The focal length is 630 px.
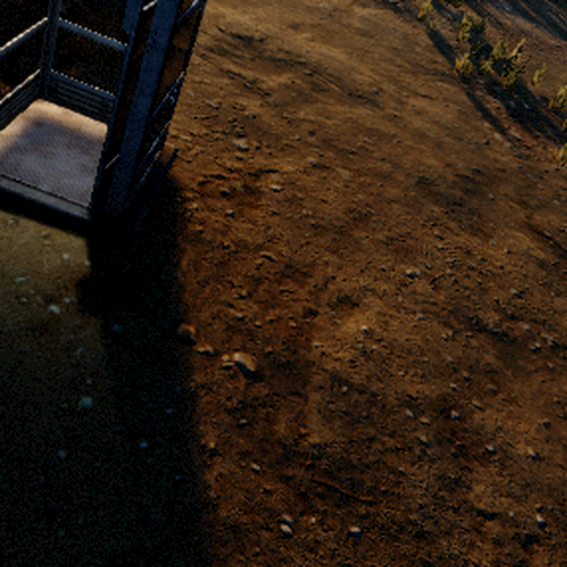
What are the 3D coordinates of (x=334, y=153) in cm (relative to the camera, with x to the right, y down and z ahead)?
(47, -124, 586)

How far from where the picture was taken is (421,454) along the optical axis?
3656 mm

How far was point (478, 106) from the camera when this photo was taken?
836 centimetres

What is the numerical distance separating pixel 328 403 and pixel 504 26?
1099 cm

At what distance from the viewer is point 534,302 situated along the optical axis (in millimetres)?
5284

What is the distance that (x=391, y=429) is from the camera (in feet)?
12.2

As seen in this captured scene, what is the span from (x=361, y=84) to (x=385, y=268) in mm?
3360

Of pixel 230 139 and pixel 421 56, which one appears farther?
pixel 421 56

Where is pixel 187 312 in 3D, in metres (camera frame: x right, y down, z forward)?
(-0.57, 0.15, 3.77)

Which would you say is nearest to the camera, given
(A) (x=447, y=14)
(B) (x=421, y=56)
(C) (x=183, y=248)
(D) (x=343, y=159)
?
(C) (x=183, y=248)

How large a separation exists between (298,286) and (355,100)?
3.46 meters

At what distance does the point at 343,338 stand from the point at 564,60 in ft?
33.7

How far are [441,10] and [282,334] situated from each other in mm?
9476

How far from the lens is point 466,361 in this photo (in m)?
4.42

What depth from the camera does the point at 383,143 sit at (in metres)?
6.38

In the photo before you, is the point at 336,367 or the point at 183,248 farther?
the point at 183,248

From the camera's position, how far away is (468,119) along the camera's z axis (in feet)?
25.6

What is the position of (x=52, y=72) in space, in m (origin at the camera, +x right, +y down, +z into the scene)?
(-1.63, -1.51, 4.33)

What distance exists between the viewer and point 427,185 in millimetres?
6075

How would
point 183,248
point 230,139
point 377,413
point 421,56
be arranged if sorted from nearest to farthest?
point 377,413
point 183,248
point 230,139
point 421,56

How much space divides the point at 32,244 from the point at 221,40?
4.01 meters

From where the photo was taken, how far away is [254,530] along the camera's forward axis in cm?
301
